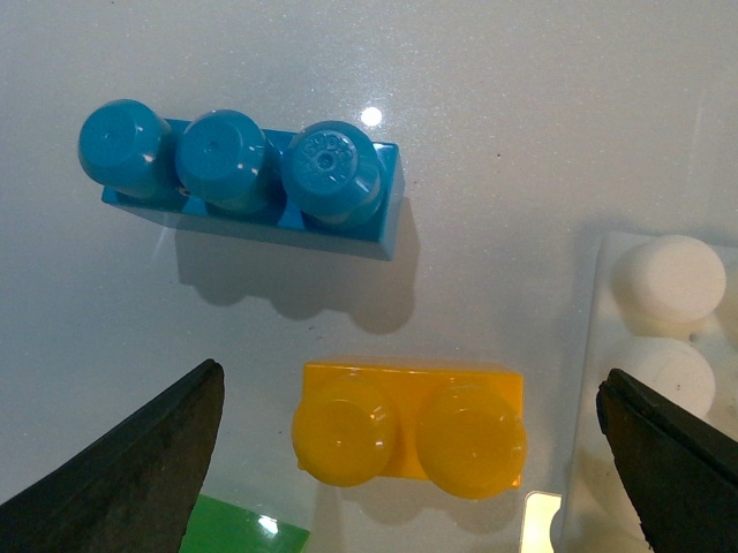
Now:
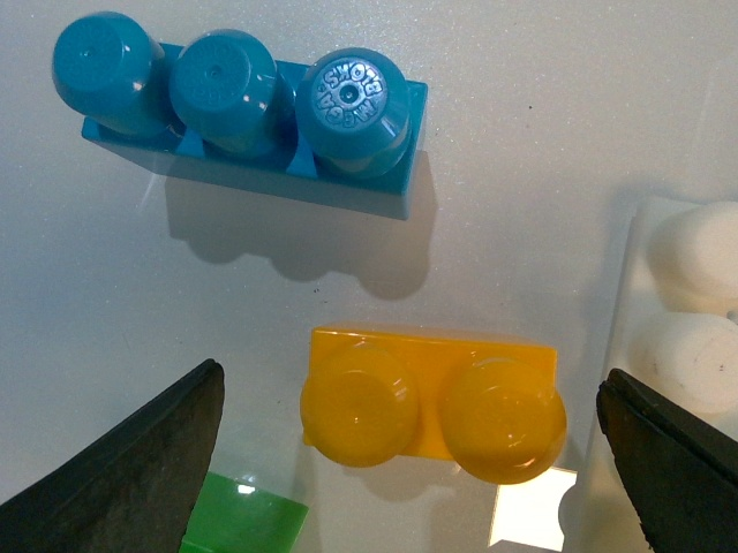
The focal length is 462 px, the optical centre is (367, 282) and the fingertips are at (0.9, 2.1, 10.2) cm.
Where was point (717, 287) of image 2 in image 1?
[669, 313]
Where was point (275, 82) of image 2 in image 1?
[264, 150]
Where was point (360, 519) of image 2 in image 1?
[358, 541]
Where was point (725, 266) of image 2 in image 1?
[675, 294]
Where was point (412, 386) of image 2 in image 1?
[392, 413]
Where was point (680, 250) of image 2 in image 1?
[636, 280]
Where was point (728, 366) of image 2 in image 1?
[684, 385]
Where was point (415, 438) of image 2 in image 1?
[395, 460]
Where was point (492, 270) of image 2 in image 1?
[473, 303]
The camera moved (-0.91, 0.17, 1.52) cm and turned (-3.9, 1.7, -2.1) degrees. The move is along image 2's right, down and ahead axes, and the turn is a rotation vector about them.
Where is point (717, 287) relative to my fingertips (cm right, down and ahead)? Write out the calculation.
In image 1: (669, 313)
Lens distortion: small
With the camera's turn undone = (669, 313) rotated by (3.9, -1.7, 2.1) degrees = (648, 292)
Disparity in x = 648 - 717 = -69 px
Pixels from centre = 648 - 367 = 281 px
Depth = (focal length · move right - pixels from centre · move ahead) / disparity = (462 · (-0.91) - 281 · 1.52) / (-69) = (-420.42 - 427.12) / (-69) = -847.54 / (-69) = 12.3 cm
Right of the camera ≈ 9.5 cm
Down from the camera ≈ 0.1 cm
From the fingertips = (right, down, depth) - fingertips = (9.5, 0.1, 12.3) - (0.9, 2.1, 10.2) = (8.6, -2.0, 2.1) cm
If I closed now, would that point be between the fingertips? no
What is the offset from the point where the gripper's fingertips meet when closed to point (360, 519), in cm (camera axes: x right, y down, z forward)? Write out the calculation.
In image 1: (358, 541)
Lens distortion: small
With the camera's turn undone = (358, 541) rotated by (3.9, -1.7, 2.1) degrees = (336, 501)
Disparity in x = 336 - 360 = -24 px
Pixels from centre = 336 - 367 = -31 px
Depth = (focal length · move right - pixels from centre · move ahead) / disparity = (462 · (-0.91) - (-31) · 1.52) / (-24) = (-420.42 - (-47.12)) / (-24) = -373.3 / (-24) = 15.6 cm
Right of the camera = (x - centre x) · depth / focal length = (360 - 367) · 15.6 / 462 = -0.2 cm
Down from the camera = (y - centre y) · depth / focal length = (519 - 282) · 15.6 / 462 = 8.0 cm
From the fingertips = (right, down, depth) - fingertips = (-0.2, 8.0, 15.6) - (0.9, 2.1, 10.2) = (-1.1, 5.9, 5.4) cm
If I closed now, would that point be between the fingertips? no
